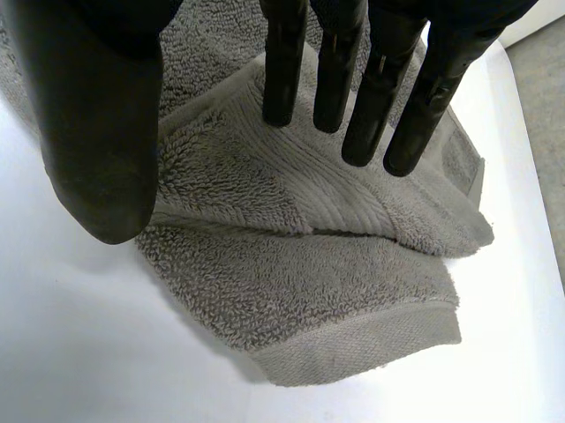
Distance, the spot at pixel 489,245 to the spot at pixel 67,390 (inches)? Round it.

17 in

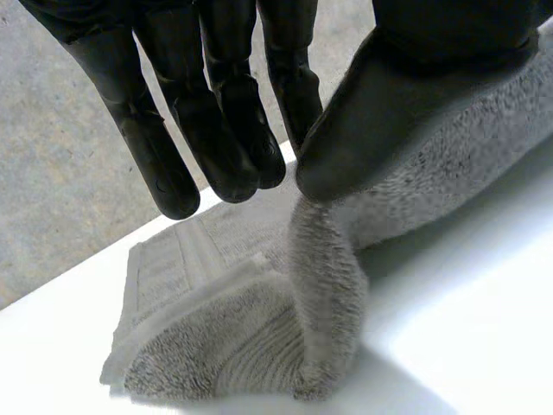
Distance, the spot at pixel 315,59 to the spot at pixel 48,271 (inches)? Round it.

26 in

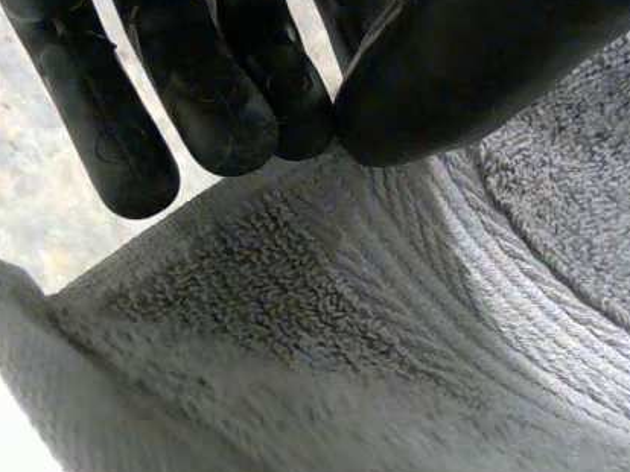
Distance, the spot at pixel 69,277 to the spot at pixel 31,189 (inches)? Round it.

3 in

